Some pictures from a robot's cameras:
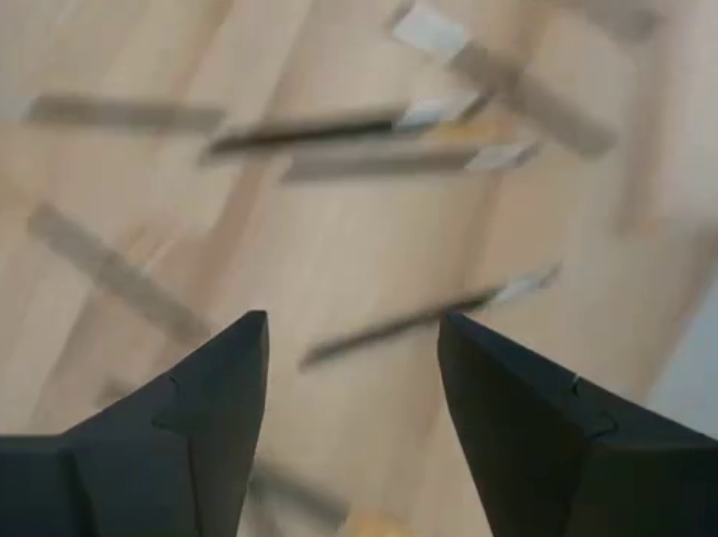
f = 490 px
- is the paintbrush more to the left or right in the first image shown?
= right
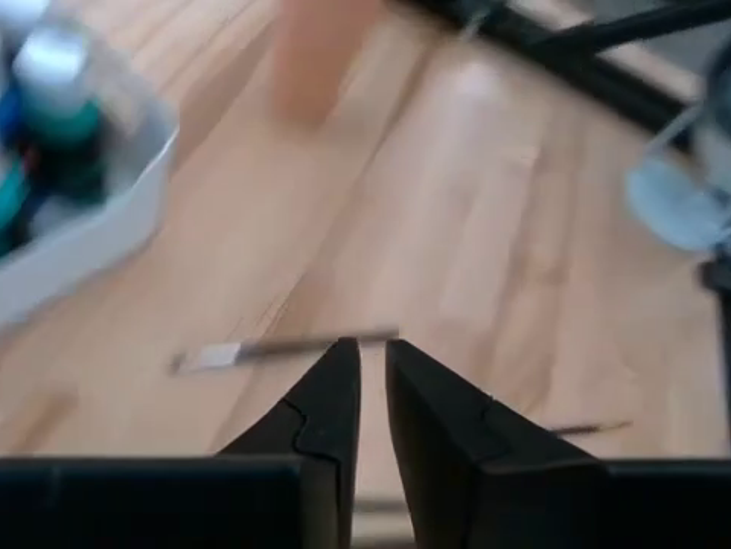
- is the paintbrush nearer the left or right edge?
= left
